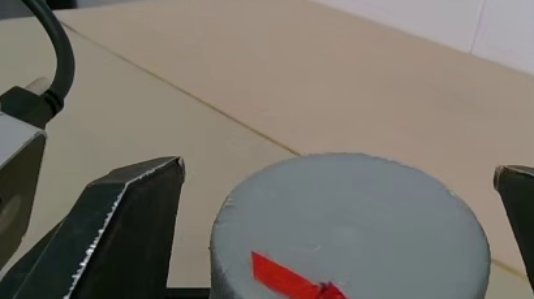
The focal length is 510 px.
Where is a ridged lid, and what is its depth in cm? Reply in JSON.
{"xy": [349, 265], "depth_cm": 7.7}
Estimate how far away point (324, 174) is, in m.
0.10
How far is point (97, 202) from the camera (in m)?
0.07
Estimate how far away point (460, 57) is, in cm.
71.0
